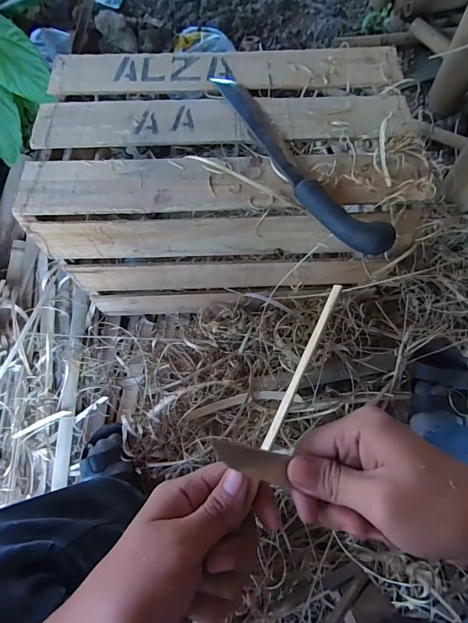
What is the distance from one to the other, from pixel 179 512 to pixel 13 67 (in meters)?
0.962

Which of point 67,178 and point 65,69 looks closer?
point 67,178

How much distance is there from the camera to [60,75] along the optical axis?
1.965 ft

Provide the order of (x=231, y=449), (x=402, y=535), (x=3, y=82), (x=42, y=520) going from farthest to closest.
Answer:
(x=3, y=82) > (x=42, y=520) > (x=231, y=449) > (x=402, y=535)

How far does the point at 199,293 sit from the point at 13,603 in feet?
1.862

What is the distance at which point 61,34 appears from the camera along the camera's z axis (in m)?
0.963

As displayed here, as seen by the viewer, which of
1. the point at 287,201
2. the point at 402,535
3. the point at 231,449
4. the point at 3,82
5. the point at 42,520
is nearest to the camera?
the point at 402,535

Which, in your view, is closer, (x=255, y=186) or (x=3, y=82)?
(x=255, y=186)

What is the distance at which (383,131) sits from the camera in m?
0.510

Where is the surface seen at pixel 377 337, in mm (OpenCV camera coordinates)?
(290, 52, 712)

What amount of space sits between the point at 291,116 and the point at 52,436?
2.458 feet

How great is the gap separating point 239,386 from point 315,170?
1.358 ft

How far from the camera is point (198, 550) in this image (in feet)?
0.617

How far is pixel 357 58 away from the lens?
0.604 metres

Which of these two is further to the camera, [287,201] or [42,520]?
[287,201]

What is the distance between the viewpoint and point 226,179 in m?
0.513

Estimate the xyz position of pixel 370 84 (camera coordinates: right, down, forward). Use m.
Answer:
(0.225, -0.373, 0.589)

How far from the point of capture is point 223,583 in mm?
197

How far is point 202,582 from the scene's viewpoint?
0.192 metres

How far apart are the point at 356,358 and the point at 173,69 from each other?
0.605 m

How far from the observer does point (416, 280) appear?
703mm

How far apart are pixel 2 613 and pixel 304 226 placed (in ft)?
1.675

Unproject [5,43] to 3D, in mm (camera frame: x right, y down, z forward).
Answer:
(-477, -559, 747)
